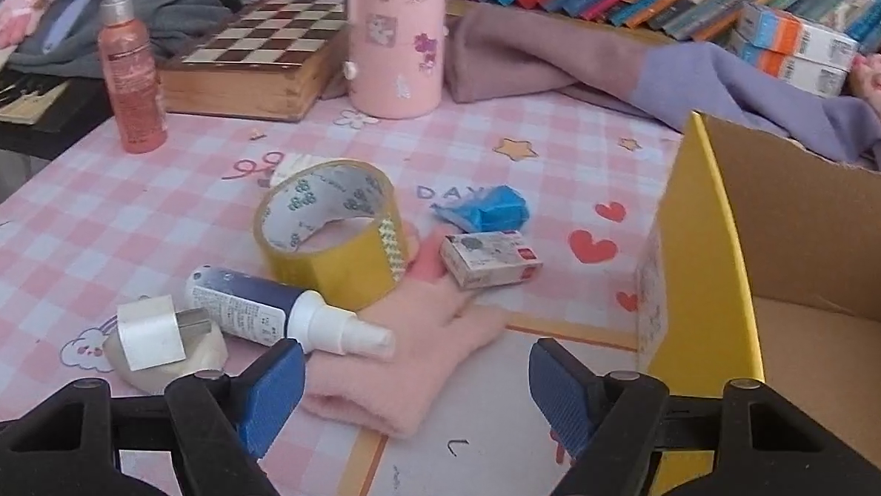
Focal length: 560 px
The pink cylinder near (393, 71) vs the small printed box near (496, 258): smaller in real life is the small printed box.
The yellow cardboard box near (870, 295) sits, compared with the small printed box near (496, 258), to the right in the photo.
the yellow cardboard box near (870, 295) is the destination; in depth from the camera, the pink cylinder near (393, 71) goes closer
toward the small printed box near (496, 258), the camera-relative depth direction for the pink cylinder near (393, 71): closer
Considering only the image's vertical axis, the way the pink cylinder near (393, 71) lies from the small printed box near (496, 258) is up.
If the pink cylinder near (393, 71) were picked up and set down at the yellow cardboard box near (870, 295), it would have traveled across the image to the right.
